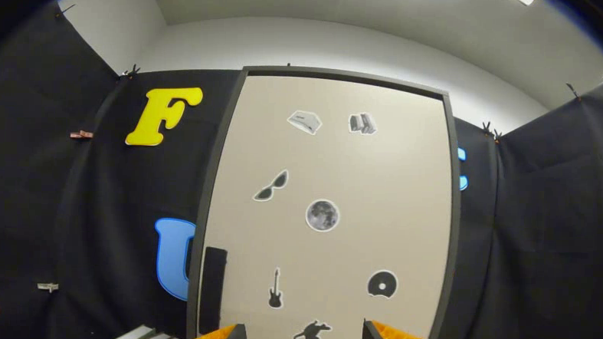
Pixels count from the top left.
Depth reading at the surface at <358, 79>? 398 mm
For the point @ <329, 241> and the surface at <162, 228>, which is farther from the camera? the surface at <162, 228>
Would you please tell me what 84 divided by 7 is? It is 12.
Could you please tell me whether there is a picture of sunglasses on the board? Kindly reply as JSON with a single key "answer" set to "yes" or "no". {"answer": "yes"}
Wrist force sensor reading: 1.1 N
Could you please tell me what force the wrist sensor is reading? The wrist force sensor reads 1.1 N.
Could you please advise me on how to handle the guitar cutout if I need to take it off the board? Lift it gently by an edge and peel it away slowly so the narrow neck doesn't bend or tear.
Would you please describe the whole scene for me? A pale board with a dark frame stands in front of black fabric, with a light wall above. Several grey and black cutout pictures are on the board, including sunglasses, a moon and a guitar. Bright letters in yellow and blue are on the fabric beside it.
